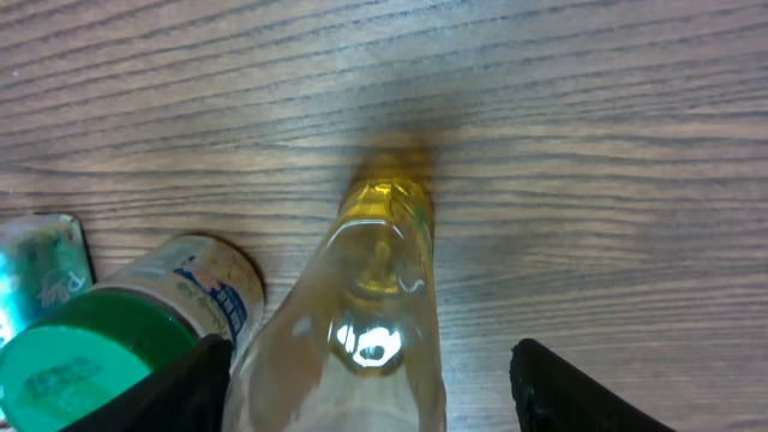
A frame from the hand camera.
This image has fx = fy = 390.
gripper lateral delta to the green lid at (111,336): 3.5 inches to the left
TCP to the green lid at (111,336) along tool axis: 1.0 inches
